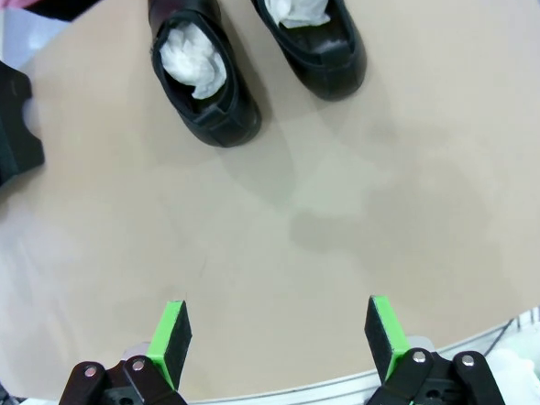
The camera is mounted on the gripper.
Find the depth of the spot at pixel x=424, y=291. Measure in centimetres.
33.3cm
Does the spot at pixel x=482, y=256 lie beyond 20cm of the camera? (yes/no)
yes
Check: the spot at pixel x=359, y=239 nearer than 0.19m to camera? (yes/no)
no
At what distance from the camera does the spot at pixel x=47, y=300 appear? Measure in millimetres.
446mm
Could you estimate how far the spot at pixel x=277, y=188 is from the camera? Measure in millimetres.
357mm
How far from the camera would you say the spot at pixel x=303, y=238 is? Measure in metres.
0.356m
